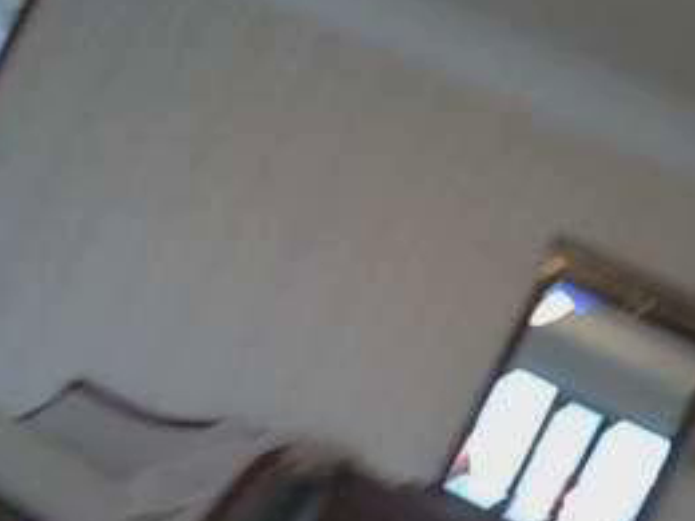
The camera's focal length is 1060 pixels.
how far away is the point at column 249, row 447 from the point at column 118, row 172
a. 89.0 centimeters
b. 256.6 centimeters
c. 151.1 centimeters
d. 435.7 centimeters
c.
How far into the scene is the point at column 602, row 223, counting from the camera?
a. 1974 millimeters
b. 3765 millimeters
b.
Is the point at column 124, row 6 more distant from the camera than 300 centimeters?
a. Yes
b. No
a.
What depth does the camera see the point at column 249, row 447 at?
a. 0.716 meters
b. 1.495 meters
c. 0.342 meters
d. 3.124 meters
d.
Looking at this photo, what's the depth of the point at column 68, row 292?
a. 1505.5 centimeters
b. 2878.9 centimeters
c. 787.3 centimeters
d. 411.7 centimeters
d.
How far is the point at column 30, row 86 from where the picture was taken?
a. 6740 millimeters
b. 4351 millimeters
b.
